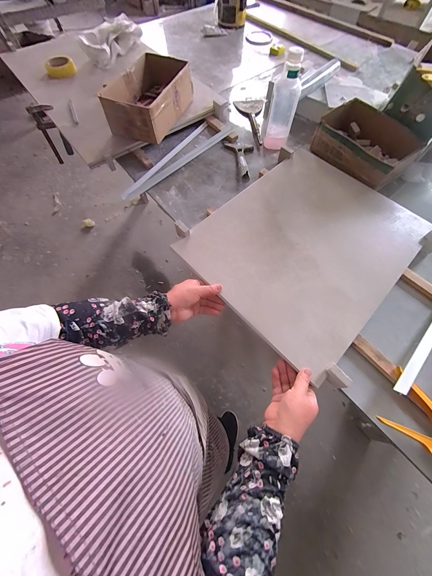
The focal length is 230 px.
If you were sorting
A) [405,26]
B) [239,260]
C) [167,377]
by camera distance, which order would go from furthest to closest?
[405,26], [239,260], [167,377]

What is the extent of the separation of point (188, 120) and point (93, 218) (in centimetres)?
116.2

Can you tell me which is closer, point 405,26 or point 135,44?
point 135,44

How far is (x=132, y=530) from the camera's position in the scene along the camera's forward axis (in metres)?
0.203

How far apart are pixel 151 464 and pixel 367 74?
148.2cm

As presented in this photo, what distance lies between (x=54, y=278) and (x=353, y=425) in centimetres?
187.5

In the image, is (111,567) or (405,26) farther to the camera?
(405,26)

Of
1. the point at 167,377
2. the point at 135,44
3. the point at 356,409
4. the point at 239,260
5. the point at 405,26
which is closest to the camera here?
the point at 167,377

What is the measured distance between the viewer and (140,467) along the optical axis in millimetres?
234

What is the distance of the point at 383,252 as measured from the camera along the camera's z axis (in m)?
0.551

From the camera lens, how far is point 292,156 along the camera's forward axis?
0.663 m

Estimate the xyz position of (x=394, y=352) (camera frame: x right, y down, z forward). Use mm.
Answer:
(366, 127, 485)

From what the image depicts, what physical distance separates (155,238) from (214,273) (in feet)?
3.778

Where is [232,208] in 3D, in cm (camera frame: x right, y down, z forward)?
(4.4, -21.4, 59.7)

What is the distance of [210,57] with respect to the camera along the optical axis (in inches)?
37.84

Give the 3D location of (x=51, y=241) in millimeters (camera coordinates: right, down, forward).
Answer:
(-1114, -328, 1559)

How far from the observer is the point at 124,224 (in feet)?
5.231

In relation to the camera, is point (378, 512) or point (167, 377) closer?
point (167, 377)

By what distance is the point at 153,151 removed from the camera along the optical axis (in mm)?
726

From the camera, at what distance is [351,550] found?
1013mm

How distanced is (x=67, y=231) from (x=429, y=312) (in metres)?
1.896

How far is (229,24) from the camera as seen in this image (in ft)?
3.440

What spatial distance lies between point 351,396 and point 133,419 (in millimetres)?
408
